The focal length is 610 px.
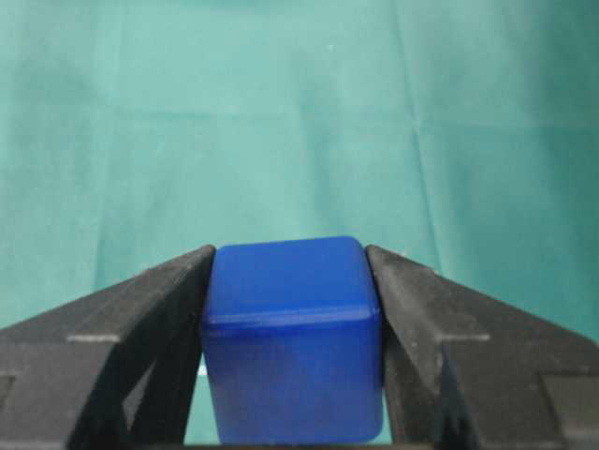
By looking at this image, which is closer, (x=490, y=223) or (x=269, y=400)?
(x=269, y=400)

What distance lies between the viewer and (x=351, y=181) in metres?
0.453

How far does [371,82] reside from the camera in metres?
0.490

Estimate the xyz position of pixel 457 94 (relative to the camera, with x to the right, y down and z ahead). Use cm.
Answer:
(13.3, -11.4, 49.6)

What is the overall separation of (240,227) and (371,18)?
0.224 m

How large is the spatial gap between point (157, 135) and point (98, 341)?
37.8 cm

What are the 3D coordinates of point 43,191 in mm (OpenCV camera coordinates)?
(-174, -29, 421)

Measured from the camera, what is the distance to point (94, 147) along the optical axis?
1.438 ft

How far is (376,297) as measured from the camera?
0.132 m

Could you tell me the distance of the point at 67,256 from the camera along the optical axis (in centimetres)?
40.6

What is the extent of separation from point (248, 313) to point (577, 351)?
69mm

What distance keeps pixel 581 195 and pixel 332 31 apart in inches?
9.41

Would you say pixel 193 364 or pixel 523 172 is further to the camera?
pixel 523 172

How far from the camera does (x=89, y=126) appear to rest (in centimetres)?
44.4

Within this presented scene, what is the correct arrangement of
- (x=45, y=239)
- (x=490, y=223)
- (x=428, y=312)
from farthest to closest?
1. (x=490, y=223)
2. (x=45, y=239)
3. (x=428, y=312)

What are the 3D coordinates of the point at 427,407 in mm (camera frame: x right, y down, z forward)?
(26, 34, 119)

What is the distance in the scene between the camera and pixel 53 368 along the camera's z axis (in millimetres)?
80

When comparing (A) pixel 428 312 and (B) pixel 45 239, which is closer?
(A) pixel 428 312

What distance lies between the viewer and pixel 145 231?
419 millimetres

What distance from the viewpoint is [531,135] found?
0.489 m

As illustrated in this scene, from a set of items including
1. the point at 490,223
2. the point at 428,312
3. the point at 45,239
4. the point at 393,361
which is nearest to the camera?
the point at 428,312

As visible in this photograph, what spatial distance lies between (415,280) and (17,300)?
34.1 cm

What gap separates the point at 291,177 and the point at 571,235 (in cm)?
21.6
